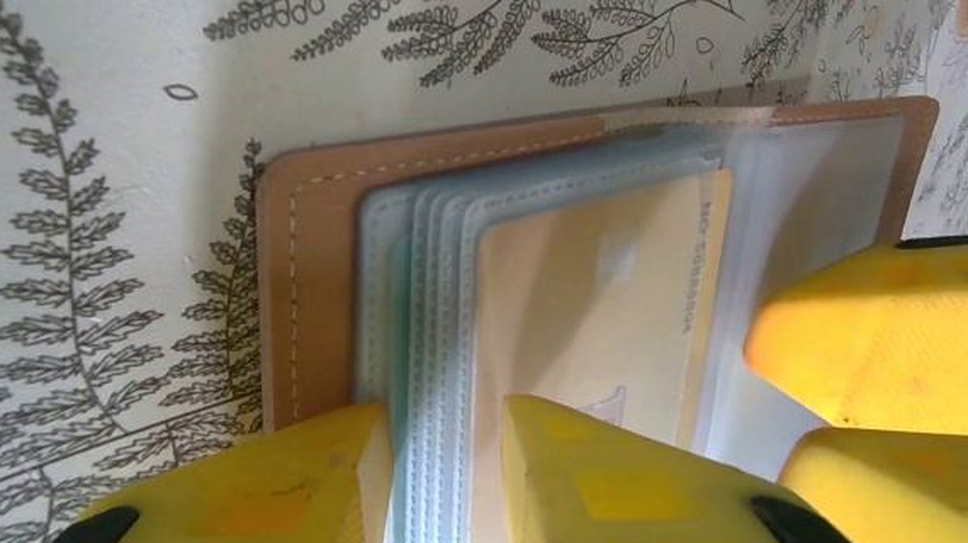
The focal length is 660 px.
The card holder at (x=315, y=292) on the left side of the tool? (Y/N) Y
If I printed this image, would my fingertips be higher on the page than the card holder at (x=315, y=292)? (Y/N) N
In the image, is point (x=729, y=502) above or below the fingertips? below
